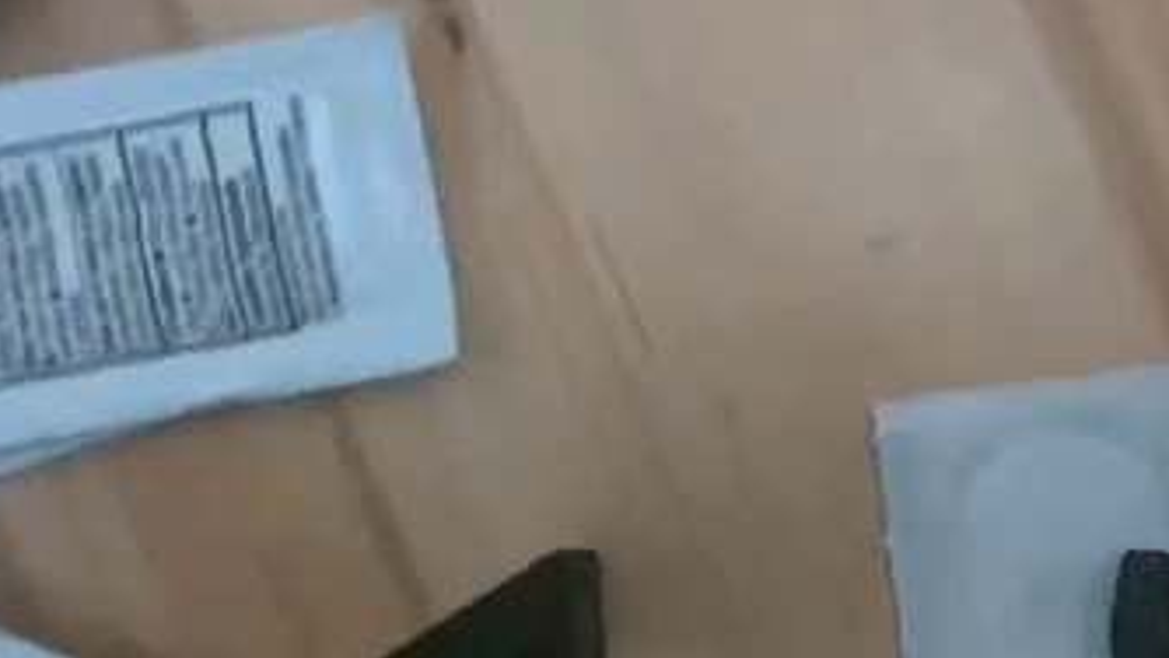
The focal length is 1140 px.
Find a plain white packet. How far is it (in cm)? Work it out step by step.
Pixel: (89, 253)
Opposite edges: (62, 80), (123, 424)
Apparent size = √((123 − 62)² + (424 − 80)²) = 349 px
Real size ≈ 2.7 cm
Distance from the camera = focal length × real size / apparent size = 1140 × 2.7 / 349 = 8.8 cm
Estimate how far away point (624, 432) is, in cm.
9.2
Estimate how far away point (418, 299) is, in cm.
9.0
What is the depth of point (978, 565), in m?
0.093
